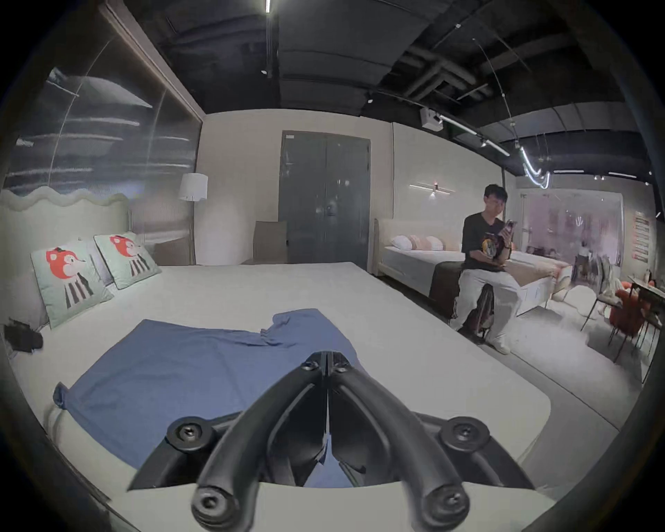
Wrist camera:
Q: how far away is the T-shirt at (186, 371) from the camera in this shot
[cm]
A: 30 centimeters
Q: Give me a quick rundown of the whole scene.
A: The gripper is over a large pale bed with a blue garment spread on it and two cushions with a red animal print near the headboard. Behind it are a grey double door, a lamp with a white shade and a second bed where a person in a dark top is sitting. The ceiling is dark with exposed ducts and strip lights, and there are chairs off to the right.
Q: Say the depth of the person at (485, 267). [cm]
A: 123 centimeters
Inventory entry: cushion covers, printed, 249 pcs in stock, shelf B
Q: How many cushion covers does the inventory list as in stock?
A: The inventory lists 249 pcs in stock.
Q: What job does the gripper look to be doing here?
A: It looks like it's handling or folding a piece of clothing laid out on a bed.
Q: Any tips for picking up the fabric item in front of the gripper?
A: Pinch it lightly by an edge or corner and lift slowly so it doesn't bunch up or drag the bedding.
